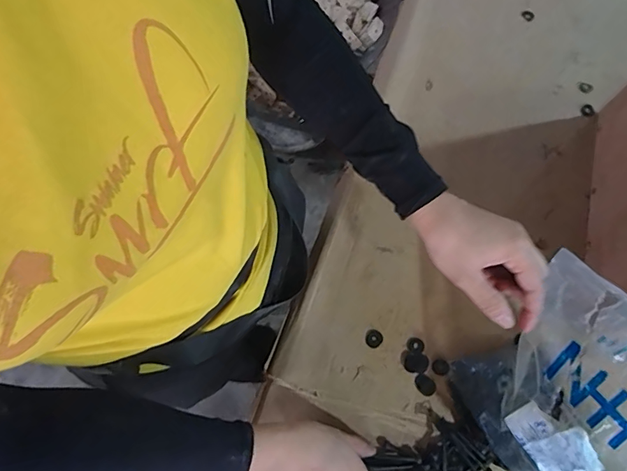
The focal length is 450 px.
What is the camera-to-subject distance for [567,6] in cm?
67.6

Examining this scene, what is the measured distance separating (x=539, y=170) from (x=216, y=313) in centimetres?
47.2

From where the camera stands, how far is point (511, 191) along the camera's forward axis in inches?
23.54

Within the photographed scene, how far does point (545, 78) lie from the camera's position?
63.7 centimetres

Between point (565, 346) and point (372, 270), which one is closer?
point (565, 346)

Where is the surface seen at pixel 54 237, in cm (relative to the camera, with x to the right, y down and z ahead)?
(-10.6, 0.1, 18.9)

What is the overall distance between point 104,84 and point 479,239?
0.950 ft

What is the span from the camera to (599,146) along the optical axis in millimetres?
582

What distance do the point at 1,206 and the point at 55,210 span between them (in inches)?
0.68

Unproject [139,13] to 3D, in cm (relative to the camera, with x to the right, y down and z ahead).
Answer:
(-7.2, -9.2, 19.0)

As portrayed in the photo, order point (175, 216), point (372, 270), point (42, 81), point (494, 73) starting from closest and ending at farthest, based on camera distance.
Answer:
point (42, 81)
point (175, 216)
point (372, 270)
point (494, 73)

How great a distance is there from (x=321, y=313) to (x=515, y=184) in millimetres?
316

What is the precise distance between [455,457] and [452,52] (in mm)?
536

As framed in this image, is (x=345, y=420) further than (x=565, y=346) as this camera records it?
Yes

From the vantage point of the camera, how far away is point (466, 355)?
0.533 metres

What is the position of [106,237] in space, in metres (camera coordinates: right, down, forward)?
(-0.095, 0.001, 0.211)

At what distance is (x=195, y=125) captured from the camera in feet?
0.749

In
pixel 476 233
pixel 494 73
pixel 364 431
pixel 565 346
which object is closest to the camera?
pixel 476 233

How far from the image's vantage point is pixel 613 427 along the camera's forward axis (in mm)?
398

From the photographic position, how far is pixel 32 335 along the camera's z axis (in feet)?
0.654

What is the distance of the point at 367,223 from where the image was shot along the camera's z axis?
58.6cm

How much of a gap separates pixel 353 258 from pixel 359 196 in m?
0.085

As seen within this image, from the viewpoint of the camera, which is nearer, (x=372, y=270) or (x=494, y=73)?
(x=372, y=270)
